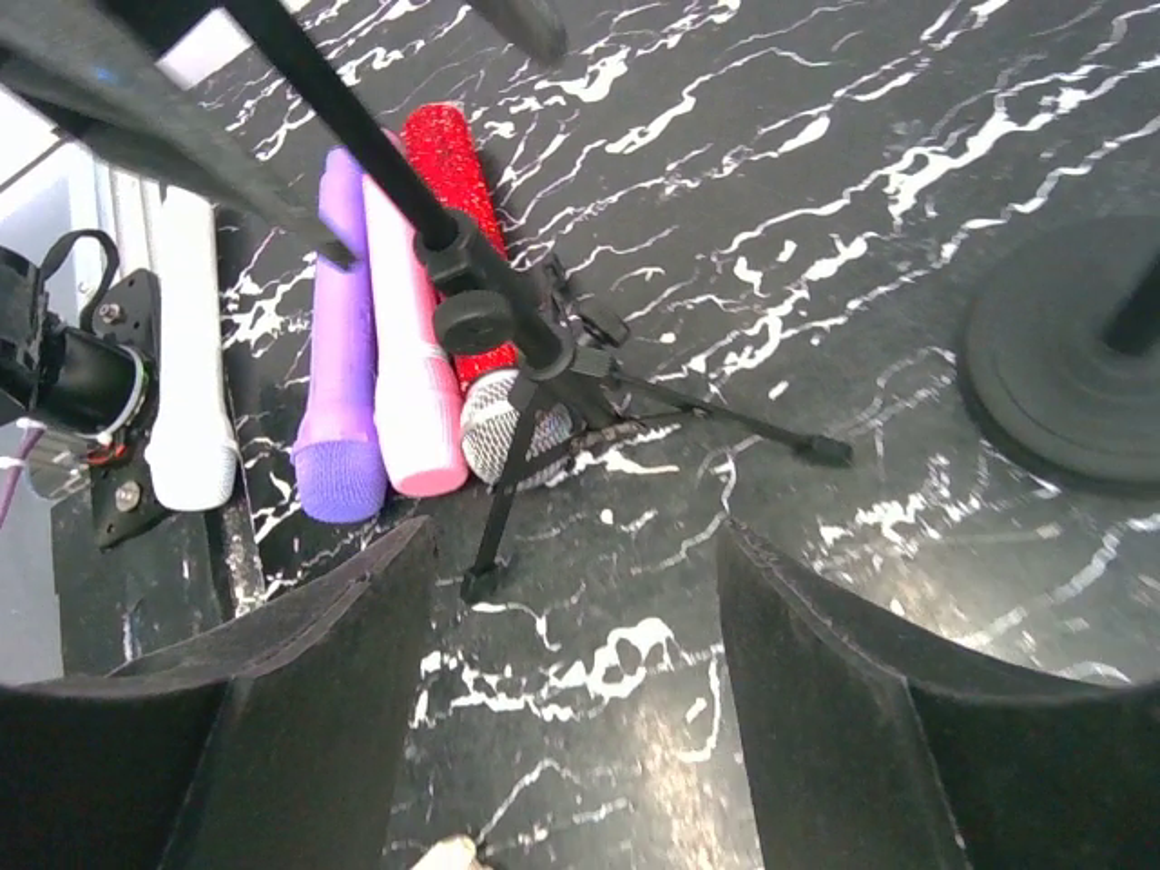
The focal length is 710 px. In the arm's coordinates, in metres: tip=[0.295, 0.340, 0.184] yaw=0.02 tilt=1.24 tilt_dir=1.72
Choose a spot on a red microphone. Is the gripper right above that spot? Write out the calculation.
Red microphone: pixel (437, 135)
Spot straight below the gripper: (722, 621)
Error right in the image ≈ -0.129 m
Error up in the image ≈ 0.259 m
Image right, in the arm's axes = (cos(yaw), sin(yaw)) = (cos(0.02), sin(0.02)) = (1.000, 0.020)
Image up, in the arm's axes = (-sin(yaw), cos(yaw)) = (-0.020, 1.000)
Move = error right × image right + error up × image up = -0.129 × (1.000, 0.020) + 0.259 × (-0.020, 1.000) = (-0.134, 0.256) m
Goal = tip + move = (0.295, 0.340) + (-0.134, 0.256) = (0.161, 0.596) m
Distance to move = √((-0.134)² + 0.256²) = 0.289 m
Lined up (within 0.02 m)? 0.289 ≥ 0.02, so no
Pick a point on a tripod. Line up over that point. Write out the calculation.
Tripod: pixel (490, 309)
Spot straight below the gripper: (722, 621)
Error right in the image ≈ -0.034 m
Error up in the image ≈ 0.073 m
Image right, in the arm's axes = (cos(yaw), sin(yaw)) = (cos(0.02), sin(0.02)) = (1.000, 0.020)
Image up, in the arm's axes = (-sin(yaw), cos(yaw)) = (-0.020, 1.000)
Move = error right × image right + error up × image up = -0.034 × (1.000, 0.020) + 0.073 × (-0.020, 1.000) = (-0.035, 0.072) m
Goal = tip + move = (0.295, 0.340) + (-0.035, 0.072) = (0.260, 0.412) m
Distance to move = √((-0.035)² + 0.072²) = 0.080 m
Lined up before the move (within 0.02 m)? 0.080 ≥ 0.02, so no
